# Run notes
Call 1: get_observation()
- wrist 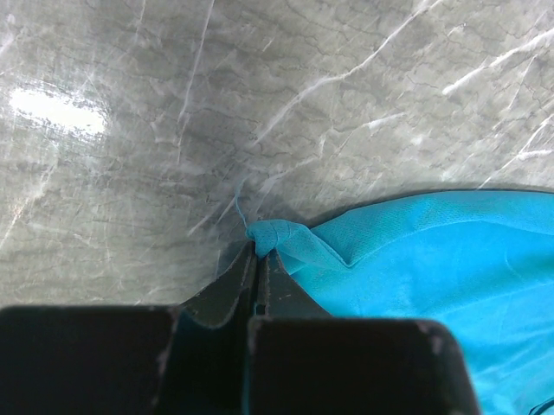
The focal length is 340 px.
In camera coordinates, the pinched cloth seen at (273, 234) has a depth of 144 mm.
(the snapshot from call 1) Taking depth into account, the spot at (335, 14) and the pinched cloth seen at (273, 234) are 95 mm apart.
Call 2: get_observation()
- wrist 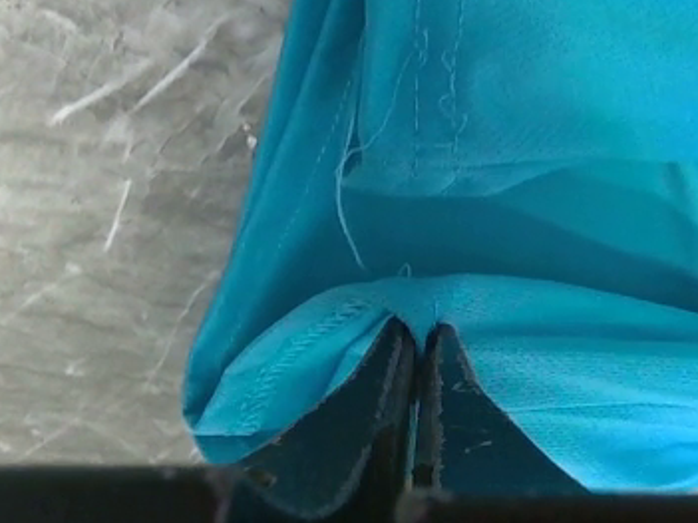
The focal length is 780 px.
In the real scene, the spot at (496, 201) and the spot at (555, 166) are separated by 18 mm, point to point.
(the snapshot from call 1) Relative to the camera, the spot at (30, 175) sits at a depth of 136 mm.
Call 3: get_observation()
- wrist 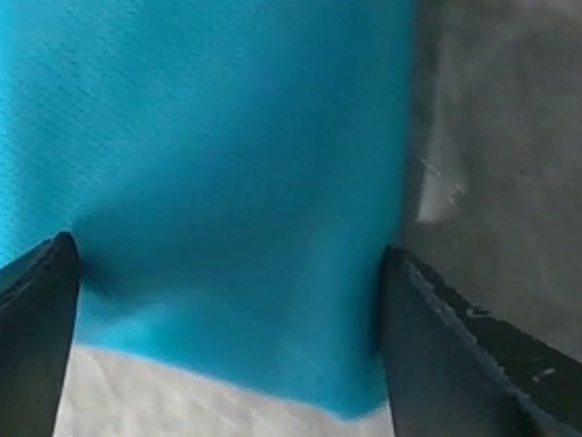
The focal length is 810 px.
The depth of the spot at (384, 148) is 137 mm.
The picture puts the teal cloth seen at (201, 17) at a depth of 128 mm.
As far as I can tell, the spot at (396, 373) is 137 mm from the camera.
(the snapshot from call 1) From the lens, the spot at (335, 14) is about 139 mm away.
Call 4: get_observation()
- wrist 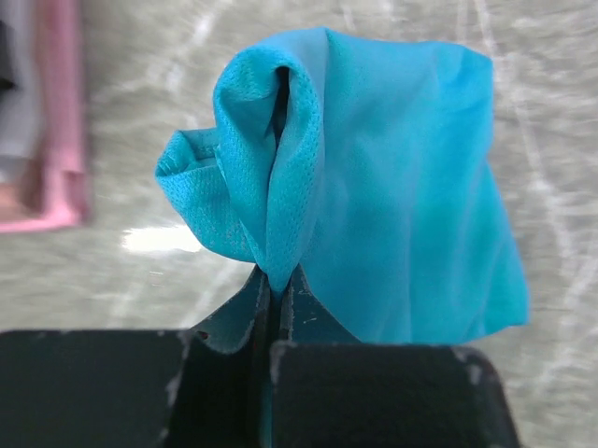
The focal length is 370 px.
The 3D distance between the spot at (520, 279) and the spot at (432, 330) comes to 75 mm.
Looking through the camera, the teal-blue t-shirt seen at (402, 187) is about 229 mm away.
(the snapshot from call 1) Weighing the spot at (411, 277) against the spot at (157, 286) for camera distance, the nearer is the spot at (157, 286).
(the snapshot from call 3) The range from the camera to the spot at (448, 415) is 100 mm.
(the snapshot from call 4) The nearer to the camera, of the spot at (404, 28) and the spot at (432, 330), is the spot at (432, 330).
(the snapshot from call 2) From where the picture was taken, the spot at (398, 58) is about 152 mm away.
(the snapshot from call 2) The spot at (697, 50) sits 163 mm from the camera.
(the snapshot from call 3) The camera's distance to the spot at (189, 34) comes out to 129 mm.
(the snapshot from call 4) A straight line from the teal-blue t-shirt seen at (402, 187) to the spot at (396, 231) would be 29 mm long.
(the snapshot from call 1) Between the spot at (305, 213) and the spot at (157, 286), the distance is 89 mm.
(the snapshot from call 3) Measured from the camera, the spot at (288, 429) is 175 mm away.
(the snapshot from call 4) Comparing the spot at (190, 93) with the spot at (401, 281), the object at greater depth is the spot at (190, 93).
